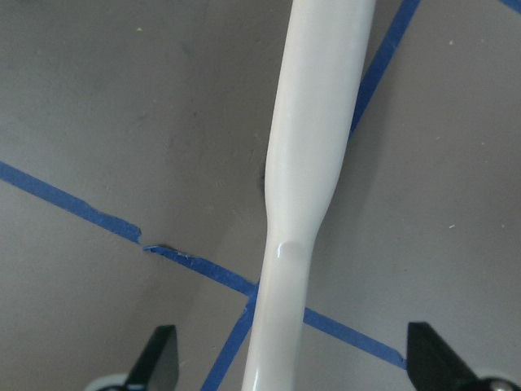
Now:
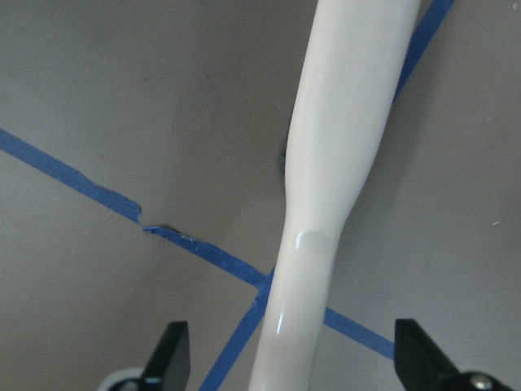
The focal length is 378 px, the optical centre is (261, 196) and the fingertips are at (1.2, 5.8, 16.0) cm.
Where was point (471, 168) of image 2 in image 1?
[426, 180]
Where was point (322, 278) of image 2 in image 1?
[301, 282]
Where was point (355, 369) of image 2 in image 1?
[338, 364]
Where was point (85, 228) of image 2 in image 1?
[90, 251]
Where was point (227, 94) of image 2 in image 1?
[212, 128]
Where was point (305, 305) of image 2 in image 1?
[287, 307]
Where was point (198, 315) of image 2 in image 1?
[195, 324]
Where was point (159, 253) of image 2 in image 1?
[159, 270]
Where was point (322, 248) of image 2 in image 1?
[300, 256]
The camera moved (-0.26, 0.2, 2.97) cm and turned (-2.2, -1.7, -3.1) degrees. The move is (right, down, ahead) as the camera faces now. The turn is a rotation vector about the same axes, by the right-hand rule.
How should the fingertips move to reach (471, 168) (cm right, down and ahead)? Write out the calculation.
In image 1: (426, 180)
Lens distortion: small
Corrected for the turn = (426, 180) rotated by (2.2, 1.7, 3.1) degrees = (441, 175)
Shift in x = 441 - 471 = -30 px
Pixels from centre = 441 - 261 = 180 px
Depth = (focal length * move right - pixels from centre * move ahead) / shift = (378 * (-0.26) - 180 * 2.97) / (-30) = (-98.28 - 534.6) / (-30) = -632.88 / (-30) = 21.1 cm
Right of the camera = (x - centre x) * depth / focal length = (471 - 261) * 21.1 / 378 = 11.7 cm
Down from the camera = (y - centre y) * depth / focal length = (168 - 196) * 21.1 / 378 = -1.6 cm
From the fingertips = (right, down, depth) - fingertips = (11.7, -1.6, 21.1) - (1.2, 5.8, 16.0) = (10.5, -7.4, 5.1) cm
If I closed now, would that point be between the fingertips? no
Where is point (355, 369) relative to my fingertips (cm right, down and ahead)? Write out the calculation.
In image 1: (338, 364)
Lens distortion: small
Corrected for the turn = (338, 364) rotated by (2.2, 1.7, 3.1) degrees = (340, 352)
Shift in y = 352 - 369 = -17 px
Pixels from centre = 352 - 196 = 156 px
Depth = (focal length * move down - pixels from centre * move ahead) / shift = (378 * 0.2 - 156 * 2.97) / (-17) = (75.6 - 463.32) / (-17) = -387.72 / (-17) = 22.8 cm
Right of the camera = (x - centre x) * depth / focal length = (355 - 261) * 22.8 / 378 = 5.7 cm
Down from the camera = (y - centre y) * depth / focal length = (369 - 196) * 22.8 / 378 = 10.4 cm
From the fingertips = (right, down, depth) - fingertips = (5.7, 10.4, 22.8) - (1.2, 5.8, 16.0) = (4.5, 4.6, 6.8) cm
If I closed now, would that point be between the fingertips? no
